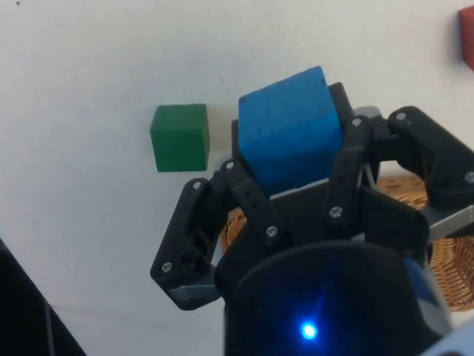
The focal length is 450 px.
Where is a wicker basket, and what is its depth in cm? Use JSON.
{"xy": [453, 254], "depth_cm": 55.5}
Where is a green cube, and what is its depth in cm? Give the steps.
Location: (180, 127)
Edges: (178, 105), (181, 170)
Size in pixels = sqrt((181 - 178)**2 + (170 - 105)**2) = 65 px
Physical size ~ 6.5 cm
Distance from the camera = focal length * physical size / size in pixels = 450 * 6.5 / 65 = 45.0 cm
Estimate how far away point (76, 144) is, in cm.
48.9
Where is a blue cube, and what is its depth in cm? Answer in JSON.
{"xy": [293, 156], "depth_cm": 18.4}
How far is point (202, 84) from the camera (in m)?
0.441
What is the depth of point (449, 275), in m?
0.559
